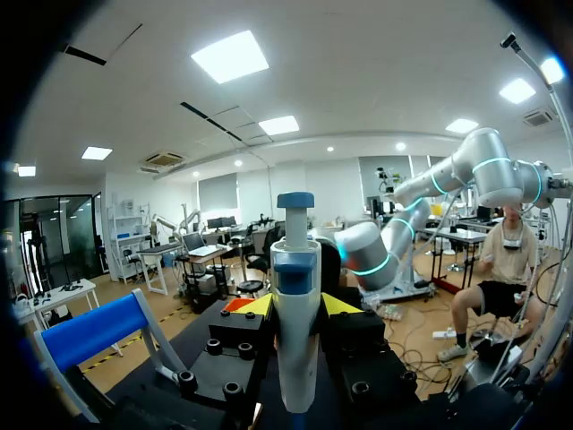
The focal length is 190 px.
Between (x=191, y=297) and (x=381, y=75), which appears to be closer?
(x=381, y=75)

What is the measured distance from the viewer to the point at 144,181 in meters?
3.932

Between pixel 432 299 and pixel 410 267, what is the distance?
0.535 metres

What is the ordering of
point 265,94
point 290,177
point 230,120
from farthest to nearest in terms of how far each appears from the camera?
point 290,177 → point 230,120 → point 265,94

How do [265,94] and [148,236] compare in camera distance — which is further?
[148,236]

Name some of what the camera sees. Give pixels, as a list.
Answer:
- pipette (296, 313)

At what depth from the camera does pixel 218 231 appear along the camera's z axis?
5.366 meters

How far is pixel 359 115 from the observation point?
8.656 feet

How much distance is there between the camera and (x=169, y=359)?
262 mm

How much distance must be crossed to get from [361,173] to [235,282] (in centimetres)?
426.7

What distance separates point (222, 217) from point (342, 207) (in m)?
3.622

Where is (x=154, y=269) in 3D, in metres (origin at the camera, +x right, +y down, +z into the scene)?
(-3.520, 1.132, 3.699)

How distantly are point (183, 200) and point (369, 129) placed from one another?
5.742m

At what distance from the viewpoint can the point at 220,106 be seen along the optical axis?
6.632ft

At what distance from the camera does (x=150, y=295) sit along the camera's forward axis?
93.11 inches

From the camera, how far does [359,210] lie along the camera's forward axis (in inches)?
202.45

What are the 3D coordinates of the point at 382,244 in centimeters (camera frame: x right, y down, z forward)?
(20.1, 4.7, 40.4)

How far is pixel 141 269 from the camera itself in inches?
127.65
